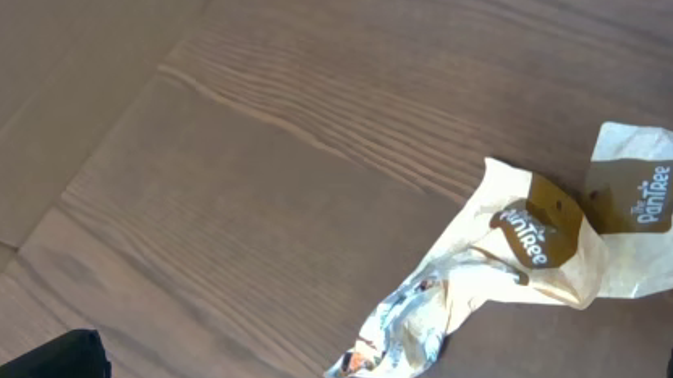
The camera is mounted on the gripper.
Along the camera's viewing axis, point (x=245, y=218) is 50.6 centimetres out.
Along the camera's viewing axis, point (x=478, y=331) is 39.6 centimetres out.
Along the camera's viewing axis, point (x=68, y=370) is 9.0 centimetres out.
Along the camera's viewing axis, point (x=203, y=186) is 53.9 centimetres out.
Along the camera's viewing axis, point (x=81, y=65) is 56.4 centimetres out.
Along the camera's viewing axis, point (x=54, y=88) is 55.0 centimetres out.
